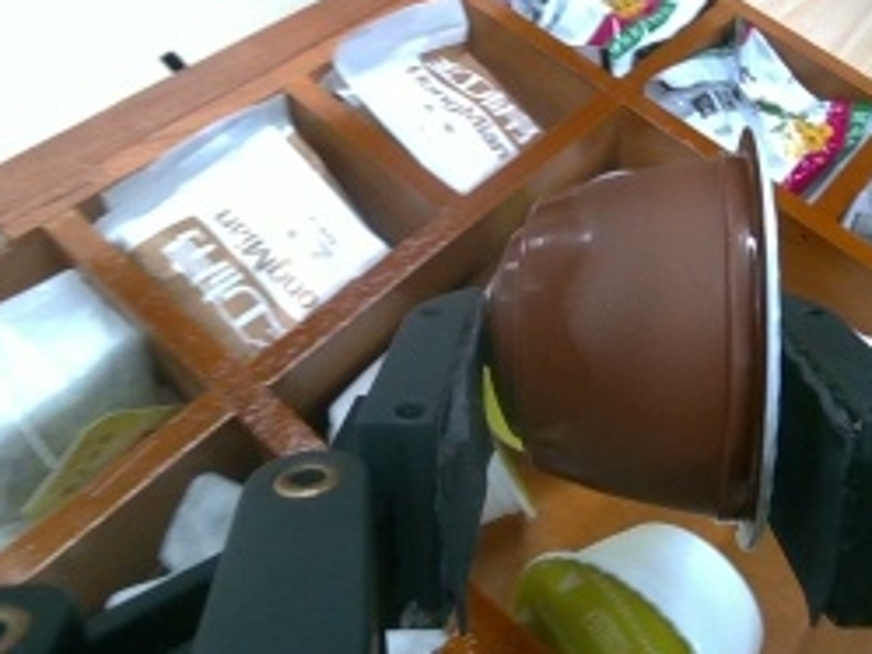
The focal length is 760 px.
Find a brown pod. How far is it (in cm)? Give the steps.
Position in the image: (632, 306)
Edge pixels: (492, 335), (765, 335)
Size in pixels = 765 - 492 = 273 px
Physical size ~ 3.3 cm
Distance from the camera = focal length * physical size / size in pixels = 760 * 3.3 / 273 = 9.2 cm
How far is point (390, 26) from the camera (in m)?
0.203
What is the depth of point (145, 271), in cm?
15.8
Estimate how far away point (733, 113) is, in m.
0.230
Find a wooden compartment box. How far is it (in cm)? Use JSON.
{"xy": [250, 417], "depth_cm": 14.2}
